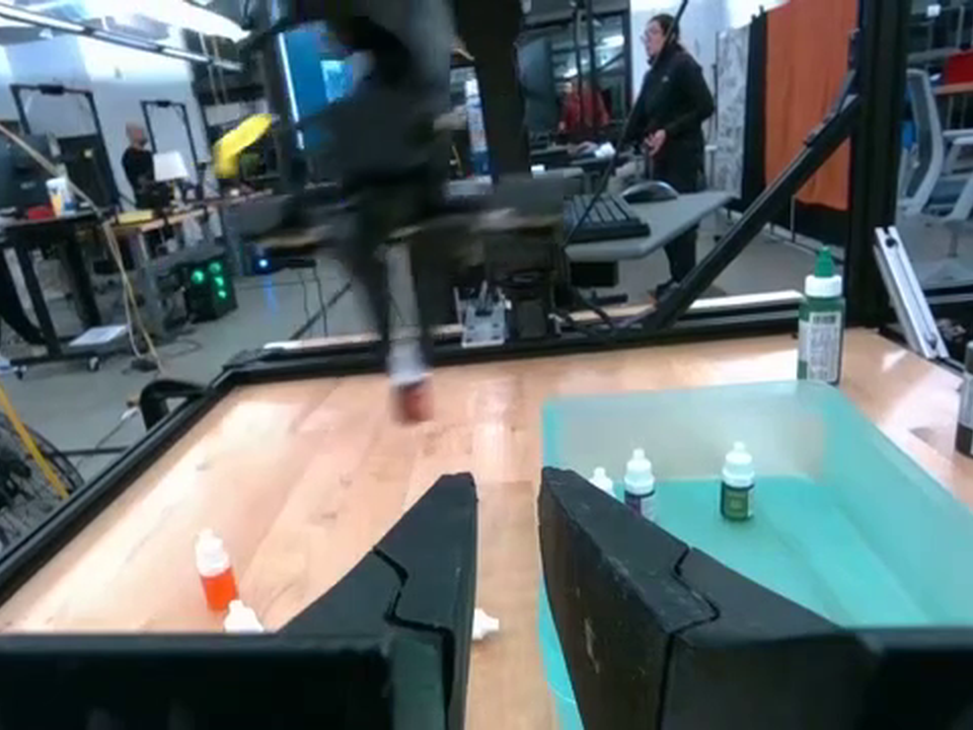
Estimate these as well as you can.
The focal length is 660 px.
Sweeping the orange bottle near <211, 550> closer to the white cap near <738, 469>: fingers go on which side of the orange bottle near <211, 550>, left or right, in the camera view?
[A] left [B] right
A
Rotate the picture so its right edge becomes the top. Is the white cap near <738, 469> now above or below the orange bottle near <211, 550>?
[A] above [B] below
A
